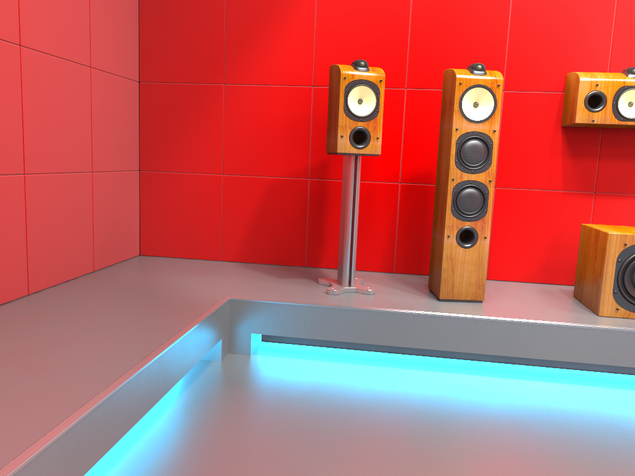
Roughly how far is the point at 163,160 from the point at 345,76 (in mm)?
1295

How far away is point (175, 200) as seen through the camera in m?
3.19

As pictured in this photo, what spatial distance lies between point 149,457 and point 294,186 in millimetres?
1796

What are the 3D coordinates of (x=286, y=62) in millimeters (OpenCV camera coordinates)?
(-170, -955, 2987)

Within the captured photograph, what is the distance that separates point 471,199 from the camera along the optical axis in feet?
7.88

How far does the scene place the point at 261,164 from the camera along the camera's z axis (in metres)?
3.08

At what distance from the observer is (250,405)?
1920 millimetres

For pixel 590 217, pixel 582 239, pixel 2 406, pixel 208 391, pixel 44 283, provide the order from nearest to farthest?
pixel 2 406 → pixel 208 391 → pixel 44 283 → pixel 582 239 → pixel 590 217

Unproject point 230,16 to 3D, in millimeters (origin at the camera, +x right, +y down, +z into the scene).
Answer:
(-475, -1209, 2999)

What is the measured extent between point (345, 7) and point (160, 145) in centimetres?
128

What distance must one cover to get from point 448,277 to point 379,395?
676mm

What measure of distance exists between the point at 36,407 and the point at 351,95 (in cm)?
172

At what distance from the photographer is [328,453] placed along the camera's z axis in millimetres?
1627

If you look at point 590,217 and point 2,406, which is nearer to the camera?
point 2,406

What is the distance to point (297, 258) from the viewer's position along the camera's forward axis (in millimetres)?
3127

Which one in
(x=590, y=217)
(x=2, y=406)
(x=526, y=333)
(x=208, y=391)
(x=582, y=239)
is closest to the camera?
(x=2, y=406)

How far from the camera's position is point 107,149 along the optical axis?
9.29ft

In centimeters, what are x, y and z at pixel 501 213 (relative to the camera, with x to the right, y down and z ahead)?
(98, -13, 293)

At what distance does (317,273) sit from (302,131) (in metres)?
0.78

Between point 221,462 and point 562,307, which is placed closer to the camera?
point 221,462

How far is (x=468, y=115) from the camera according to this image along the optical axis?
2.36 metres

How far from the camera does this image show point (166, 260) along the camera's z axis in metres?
3.17
